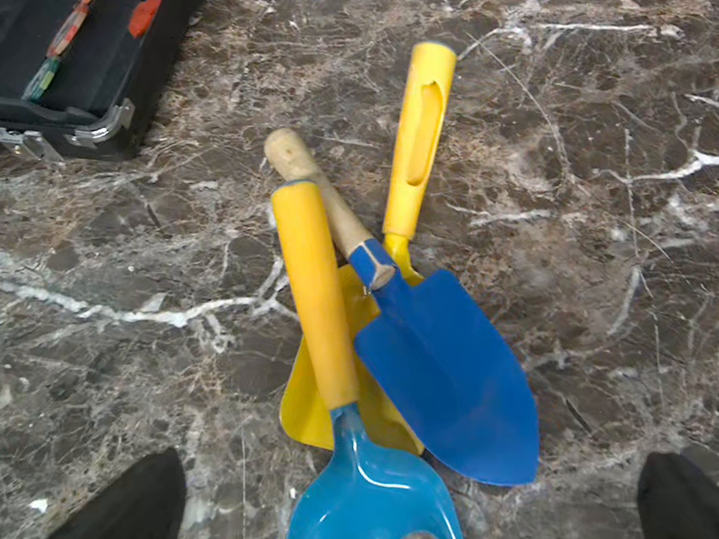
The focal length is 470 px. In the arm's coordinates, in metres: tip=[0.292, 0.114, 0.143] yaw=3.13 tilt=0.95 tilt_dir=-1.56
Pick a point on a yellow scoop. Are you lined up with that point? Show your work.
Yellow scoop: pixel (307, 423)
Where the gripper would land if it went straight down: (413, 472)
Offset right in the picture ~ -0.049 m
Offset up in the picture ~ 0.018 m
Picture right, in the arm's axes = (cos(yaw), sin(yaw)) = (cos(3.13), sin(3.13)) = (-1.000, 0.012)
Picture up, in the arm's axes = (-sin(yaw), cos(yaw)) = (-0.012, -1.000)
Move = offset right * picture right + offset up * picture up = -0.049 * (-1.000, 0.012) + 0.018 * (-0.012, -1.000) = (0.049, -0.019) m
Target = tip + move = (0.292, 0.114) + (0.049, -0.019) = (0.341, 0.095) m
Length of the move = sqrt(0.049**2 + (-0.019)**2) = 0.053 m
Lined up (within 0.02 m)? 0.053 >= 0.02, so no
